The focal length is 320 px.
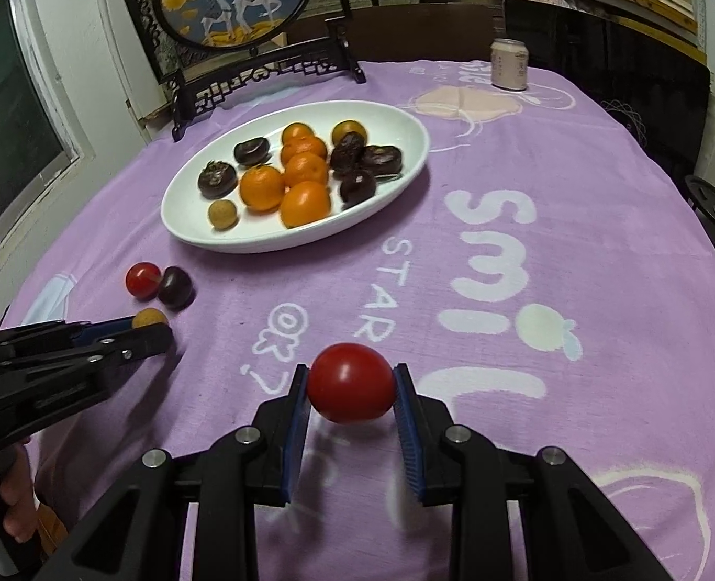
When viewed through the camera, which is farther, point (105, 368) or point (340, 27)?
point (340, 27)

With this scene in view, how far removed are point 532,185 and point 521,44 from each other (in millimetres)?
359

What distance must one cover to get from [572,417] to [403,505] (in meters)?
0.092

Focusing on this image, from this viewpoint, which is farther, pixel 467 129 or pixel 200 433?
pixel 467 129

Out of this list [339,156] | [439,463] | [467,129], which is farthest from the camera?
[467,129]

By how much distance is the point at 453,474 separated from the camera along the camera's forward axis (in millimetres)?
66

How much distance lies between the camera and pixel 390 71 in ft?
1.766

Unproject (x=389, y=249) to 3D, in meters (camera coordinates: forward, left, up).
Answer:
(0.218, -0.022, 0.028)

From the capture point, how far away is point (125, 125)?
3.431 ft

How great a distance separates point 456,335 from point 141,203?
0.407 meters

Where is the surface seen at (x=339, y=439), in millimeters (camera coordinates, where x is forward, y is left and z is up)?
(142, 9, -71)

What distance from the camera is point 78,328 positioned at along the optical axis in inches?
5.59

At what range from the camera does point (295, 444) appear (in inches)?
3.27

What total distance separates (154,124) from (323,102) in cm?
141.3

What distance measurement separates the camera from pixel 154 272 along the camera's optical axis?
0.222 m

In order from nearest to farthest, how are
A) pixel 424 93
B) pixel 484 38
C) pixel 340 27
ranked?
pixel 424 93
pixel 340 27
pixel 484 38

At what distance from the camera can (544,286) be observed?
0.175 metres

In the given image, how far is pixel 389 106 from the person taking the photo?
0.306 metres

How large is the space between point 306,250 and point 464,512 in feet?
0.661

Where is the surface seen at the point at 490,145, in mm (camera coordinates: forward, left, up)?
(291, -138, 151)

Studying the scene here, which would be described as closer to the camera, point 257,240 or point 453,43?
point 257,240

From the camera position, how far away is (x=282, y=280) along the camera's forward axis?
215 mm

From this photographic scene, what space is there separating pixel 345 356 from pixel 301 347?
0.261 feet
